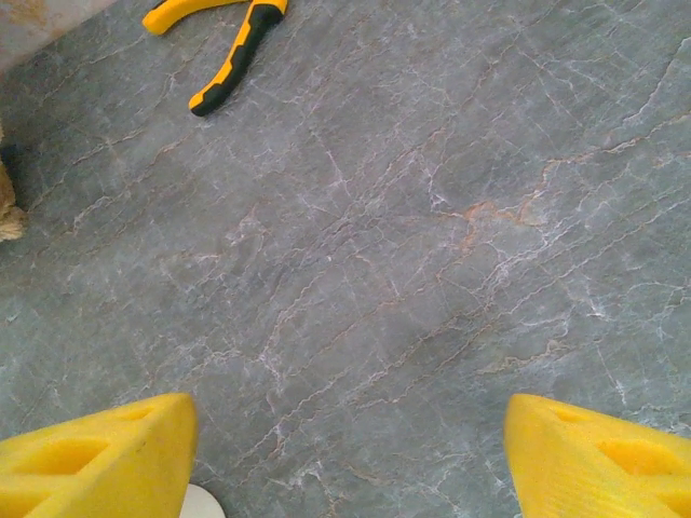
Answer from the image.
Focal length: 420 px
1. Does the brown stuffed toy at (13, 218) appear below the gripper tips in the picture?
no
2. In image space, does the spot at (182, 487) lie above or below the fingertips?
below
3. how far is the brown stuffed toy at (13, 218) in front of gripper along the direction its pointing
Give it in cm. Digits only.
22.8
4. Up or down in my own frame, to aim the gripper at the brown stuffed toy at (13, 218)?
down
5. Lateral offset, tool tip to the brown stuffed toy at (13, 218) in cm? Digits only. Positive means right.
-25.5
